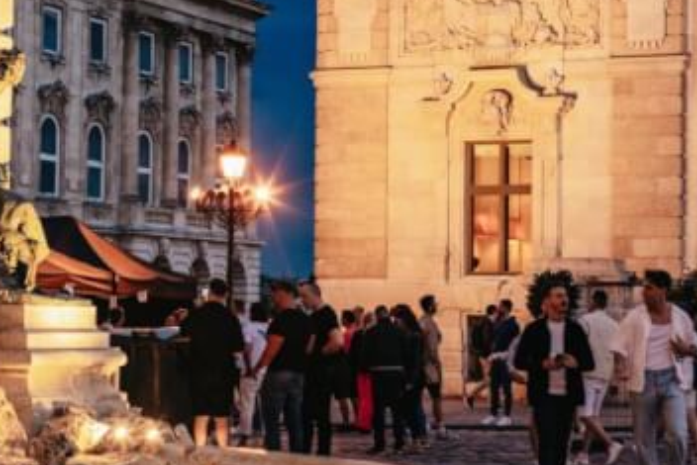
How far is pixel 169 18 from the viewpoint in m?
76.3

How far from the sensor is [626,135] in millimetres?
40929

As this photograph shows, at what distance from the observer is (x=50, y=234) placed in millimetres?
35256

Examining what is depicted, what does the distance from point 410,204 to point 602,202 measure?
3.93 meters

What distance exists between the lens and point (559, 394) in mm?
16484

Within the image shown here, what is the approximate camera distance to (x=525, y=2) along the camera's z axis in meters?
42.1

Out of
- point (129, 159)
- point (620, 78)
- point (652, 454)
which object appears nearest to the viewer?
point (652, 454)

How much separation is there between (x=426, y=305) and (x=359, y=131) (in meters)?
15.9

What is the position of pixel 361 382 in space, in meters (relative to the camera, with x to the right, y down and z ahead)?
(0.16, 1.86, 26.37)

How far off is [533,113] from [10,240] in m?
29.2

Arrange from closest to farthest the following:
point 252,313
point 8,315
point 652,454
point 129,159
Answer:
1. point 8,315
2. point 652,454
3. point 252,313
4. point 129,159

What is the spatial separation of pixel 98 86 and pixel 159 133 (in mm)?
5198

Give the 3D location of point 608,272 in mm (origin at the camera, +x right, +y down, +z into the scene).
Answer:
(4877, 739, 40345)

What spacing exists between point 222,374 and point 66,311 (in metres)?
5.25

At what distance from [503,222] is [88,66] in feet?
106

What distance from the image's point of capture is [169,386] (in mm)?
22790

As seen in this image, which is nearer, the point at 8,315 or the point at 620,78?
the point at 8,315

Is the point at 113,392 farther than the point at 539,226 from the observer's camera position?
No

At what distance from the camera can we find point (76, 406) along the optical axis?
12973 mm

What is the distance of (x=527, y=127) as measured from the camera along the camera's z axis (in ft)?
138

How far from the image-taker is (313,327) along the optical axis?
2056 centimetres

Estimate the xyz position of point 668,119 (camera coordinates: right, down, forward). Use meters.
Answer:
(6.03, -2.14, 40.59)

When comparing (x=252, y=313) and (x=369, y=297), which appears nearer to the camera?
(x=252, y=313)
